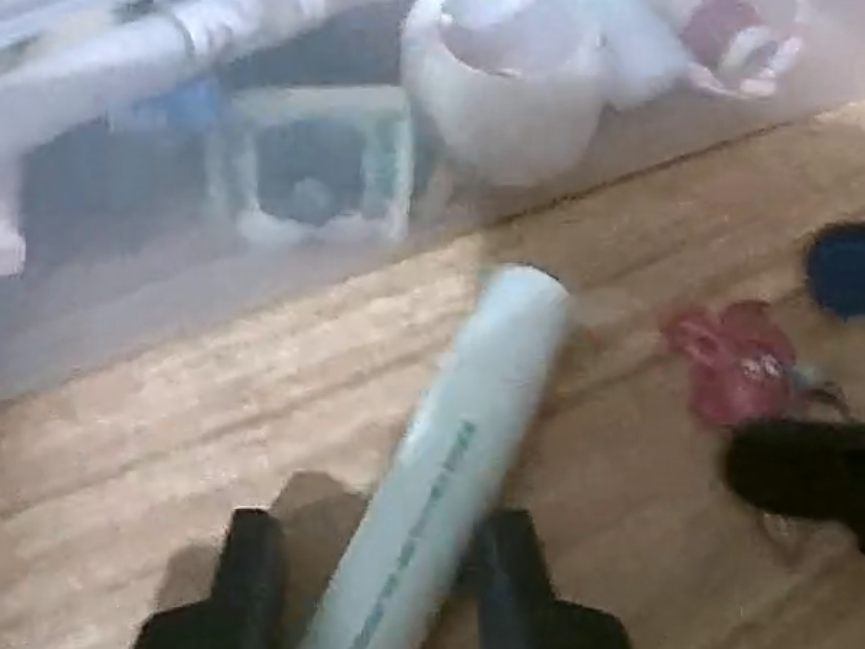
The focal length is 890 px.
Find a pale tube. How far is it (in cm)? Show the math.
Pixel: (460, 441)
Opposite edges: (338, 568), (435, 616)
Size in the image = √((435 - 338)² + (616 - 568)²) = 108 px
Actual size ≈ 1.5 cm
Distance from the camera = focal length · actual size / size in the image = 890 · 1.5 / 108 = 12.4 cm
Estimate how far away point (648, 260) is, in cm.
16.3
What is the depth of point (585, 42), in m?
0.131
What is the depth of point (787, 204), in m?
0.173
